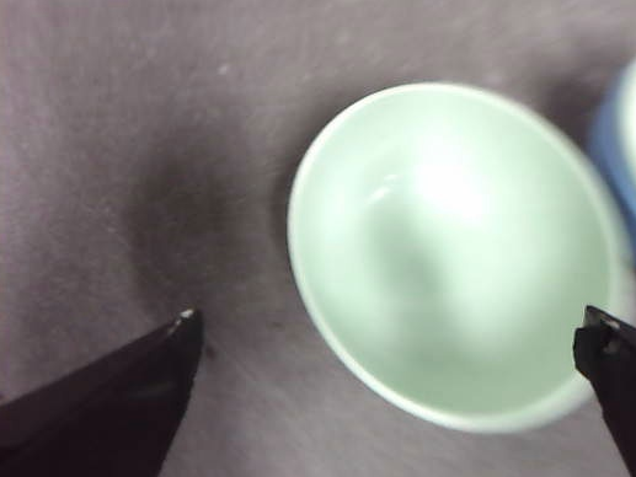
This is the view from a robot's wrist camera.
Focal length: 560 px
### How far from the tips of my gripper is the top green bowl near [455, 237]? No need to be exact.
about 6 inches

